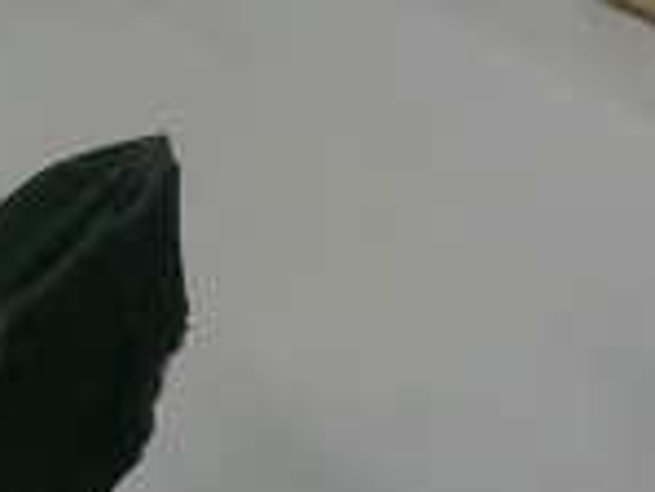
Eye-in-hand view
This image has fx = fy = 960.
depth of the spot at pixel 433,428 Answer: approx. 19.6 cm
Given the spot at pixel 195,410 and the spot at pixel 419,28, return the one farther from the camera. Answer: the spot at pixel 419,28
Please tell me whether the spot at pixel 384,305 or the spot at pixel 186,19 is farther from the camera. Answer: the spot at pixel 186,19
